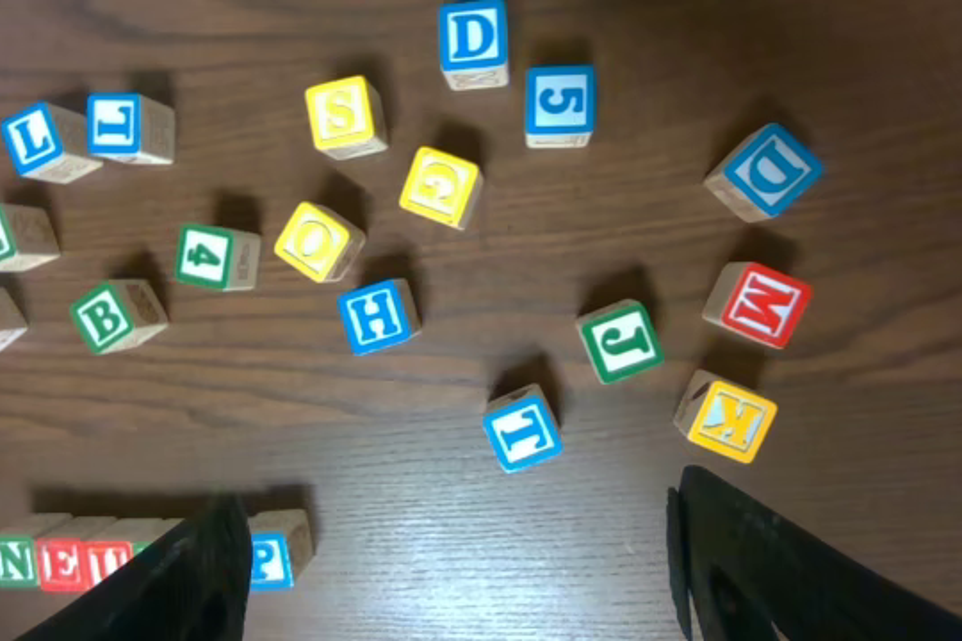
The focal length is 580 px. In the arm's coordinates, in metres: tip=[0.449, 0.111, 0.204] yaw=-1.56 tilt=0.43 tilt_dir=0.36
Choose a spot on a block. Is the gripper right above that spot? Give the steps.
Block: pixel (768, 170)
Going straight down, the gripper lands at: (508, 374)
Gap right in the image ≈ 0.113 m
Gap up in the image ≈ 0.096 m
Image right, in the arm's axes = (cos(yaw), sin(yaw)) = (cos(-1.56), sin(-1.56)) = (0.011, -1.000)
Image up, in the arm's axes = (-sin(yaw), cos(yaw)) = (1.000, 0.011)
Move = gap right * image right + gap up * image up = 0.113 * (0.011, -1.000) + 0.096 * (1.000, 0.011) = (0.097, -0.112) m
Target = tip + move = (0.449, 0.111) + (0.097, -0.112) = (0.546, -0.001) m
Distance to move = sqrt(0.097^2 + (-0.112)^2) = 0.148 m
Lined up (within 0.02 m)? 0.148 >= 0.02, so no
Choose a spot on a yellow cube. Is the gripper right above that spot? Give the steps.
Yellow cube: pixel (444, 178)
Going straight down, the gripper lands at: (508, 374)
Gap right in the image ≈ -0.029 m
Gap up in the image ≈ 0.095 m
Image right, in the arm's axes = (cos(yaw), sin(yaw)) = (cos(-1.56), sin(-1.56)) = (0.011, -1.000)
Image up, in the arm's axes = (-sin(yaw), cos(yaw)) = (1.000, 0.011)
Move = gap right * image right + gap up * image up = -0.029 * (0.011, -1.000) + 0.095 * (1.000, 0.011) = (0.095, 0.030) m
Target = tip + move = (0.449, 0.111) + (0.095, 0.030) = (0.544, 0.141) m
Distance to move = sqrt(0.095^2 + 0.030^2) = 0.100 m
Lined up (within 0.02 m)? 0.100 >= 0.02, so no
